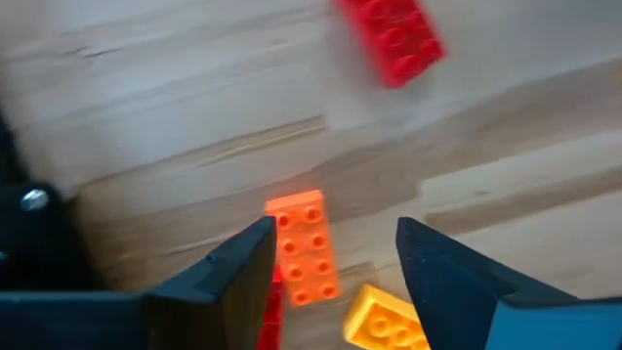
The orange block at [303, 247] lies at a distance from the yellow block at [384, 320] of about 0.073 m.
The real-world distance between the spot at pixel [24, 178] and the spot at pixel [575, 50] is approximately 0.332 m.
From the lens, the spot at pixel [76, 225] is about 0.191 m away.
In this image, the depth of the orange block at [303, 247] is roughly 0.184 m.
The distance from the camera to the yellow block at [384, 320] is 0.199 m.
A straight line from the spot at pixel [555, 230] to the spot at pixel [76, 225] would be 0.313 m long.
